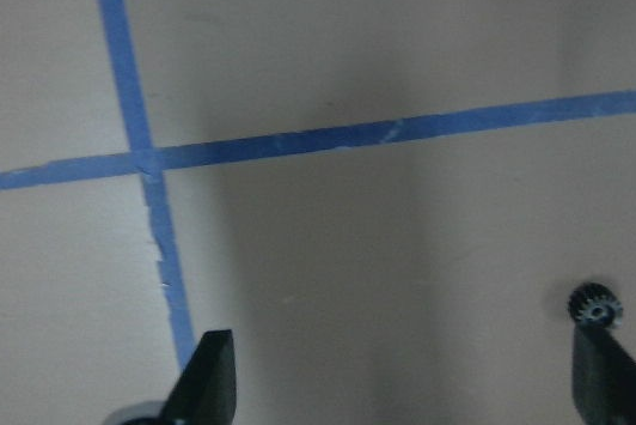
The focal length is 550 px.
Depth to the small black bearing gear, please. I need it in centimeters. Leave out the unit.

24.4

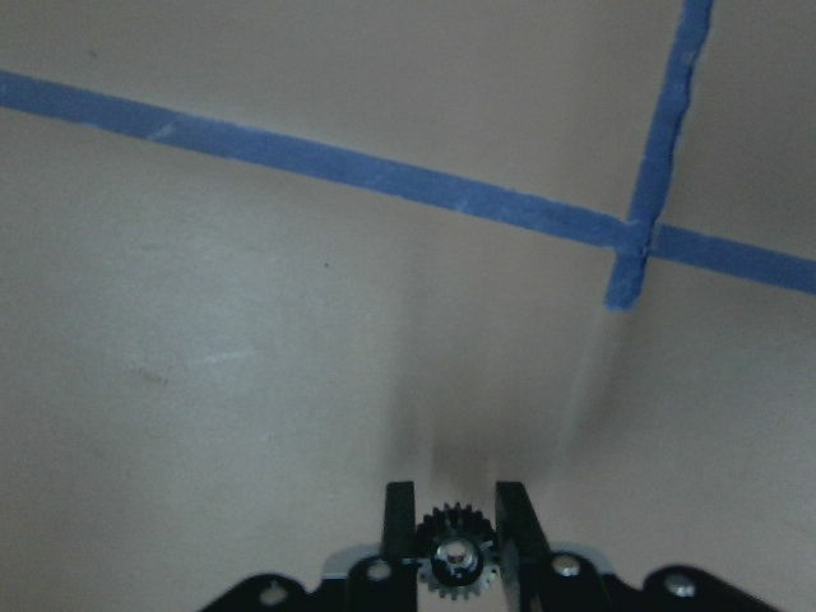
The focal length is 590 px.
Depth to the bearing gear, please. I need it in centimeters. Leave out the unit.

14.7

